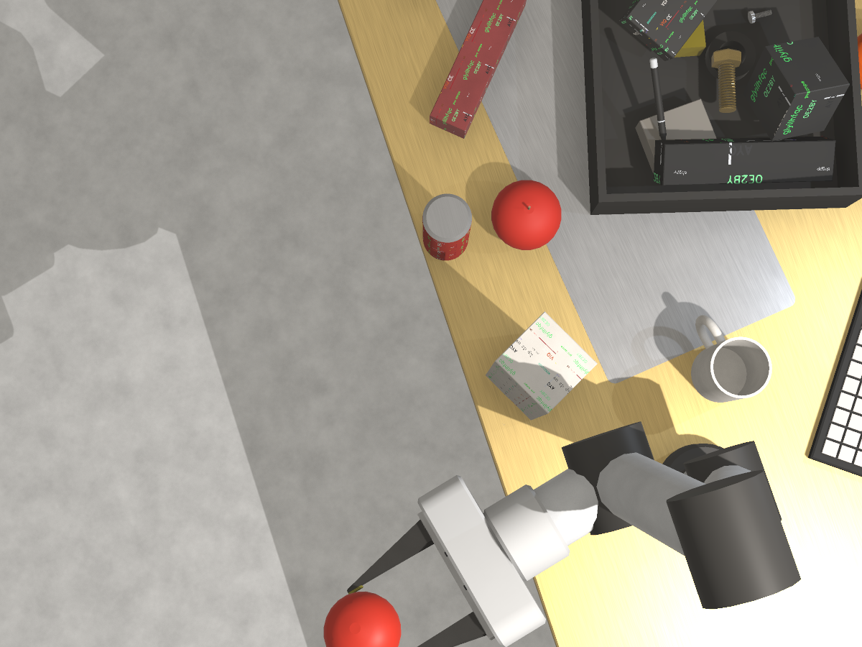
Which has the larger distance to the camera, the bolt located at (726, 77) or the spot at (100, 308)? The spot at (100, 308).
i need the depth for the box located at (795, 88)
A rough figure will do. 140 centimetres.
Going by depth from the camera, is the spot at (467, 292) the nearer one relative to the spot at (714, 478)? No.
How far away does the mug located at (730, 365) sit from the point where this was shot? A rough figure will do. 149 centimetres.
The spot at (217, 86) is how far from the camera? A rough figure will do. 246 centimetres.
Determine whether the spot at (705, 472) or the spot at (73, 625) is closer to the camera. The spot at (705, 472).
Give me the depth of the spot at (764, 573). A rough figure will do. 92 centimetres.
